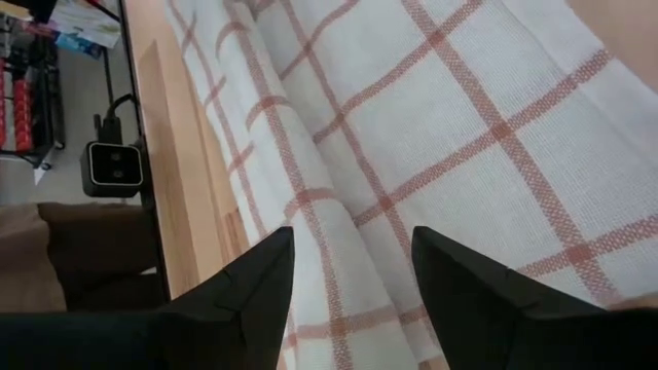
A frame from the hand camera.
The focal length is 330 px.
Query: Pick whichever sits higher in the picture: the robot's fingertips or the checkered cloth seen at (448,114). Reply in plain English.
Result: The checkered cloth seen at (448,114) is higher in the picture.
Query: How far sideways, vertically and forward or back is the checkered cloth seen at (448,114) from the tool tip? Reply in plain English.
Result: Relative to the gripper's fingertips, the checkered cloth is positioned 47 mm right, 32 mm up and 67 mm forward.
